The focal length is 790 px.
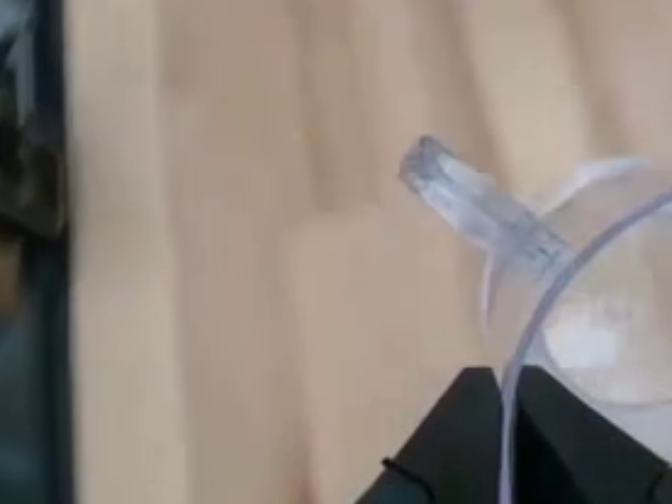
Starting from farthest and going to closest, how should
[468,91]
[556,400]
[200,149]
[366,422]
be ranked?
[200,149], [468,91], [366,422], [556,400]

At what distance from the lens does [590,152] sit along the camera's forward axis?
298 millimetres

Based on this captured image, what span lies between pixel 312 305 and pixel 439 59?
0.117 metres

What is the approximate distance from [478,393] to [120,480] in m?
0.245

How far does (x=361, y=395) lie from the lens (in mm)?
291

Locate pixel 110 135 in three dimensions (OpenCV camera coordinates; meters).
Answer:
(-0.099, -0.052, 0.362)

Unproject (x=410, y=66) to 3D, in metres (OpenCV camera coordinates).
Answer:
(0.032, -0.078, 0.332)

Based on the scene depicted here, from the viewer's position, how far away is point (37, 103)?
1.247 feet

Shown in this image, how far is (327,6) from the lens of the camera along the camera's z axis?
13.95 inches

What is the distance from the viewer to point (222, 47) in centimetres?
36.3

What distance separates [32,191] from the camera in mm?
330

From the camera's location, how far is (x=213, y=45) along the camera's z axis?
36.4 cm

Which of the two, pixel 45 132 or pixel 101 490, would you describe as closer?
pixel 101 490

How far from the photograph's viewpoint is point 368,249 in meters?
0.309

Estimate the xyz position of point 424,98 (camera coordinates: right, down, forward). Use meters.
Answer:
(0.037, -0.064, 0.325)

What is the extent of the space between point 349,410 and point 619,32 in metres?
0.186

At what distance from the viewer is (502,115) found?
313mm

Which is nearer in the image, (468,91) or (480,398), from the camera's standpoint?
(480,398)

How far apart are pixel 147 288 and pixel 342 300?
0.083 metres

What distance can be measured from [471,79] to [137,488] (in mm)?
208

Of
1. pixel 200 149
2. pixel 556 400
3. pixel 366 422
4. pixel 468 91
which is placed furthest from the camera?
pixel 200 149

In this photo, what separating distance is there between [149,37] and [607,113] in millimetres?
211

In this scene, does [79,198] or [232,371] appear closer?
[232,371]
